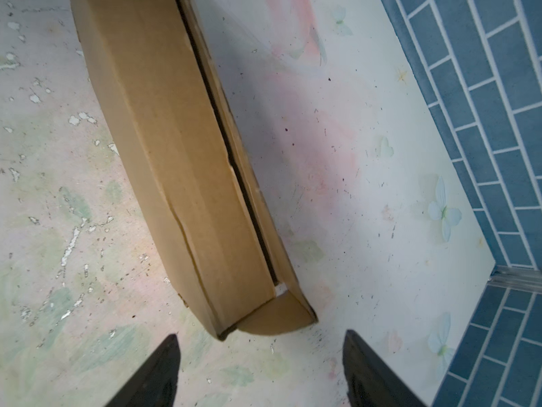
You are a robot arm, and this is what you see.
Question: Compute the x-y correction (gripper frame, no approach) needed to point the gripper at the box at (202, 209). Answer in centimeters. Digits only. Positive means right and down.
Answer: (-2.7, -3.7)

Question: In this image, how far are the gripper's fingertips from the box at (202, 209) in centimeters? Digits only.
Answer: 6.2

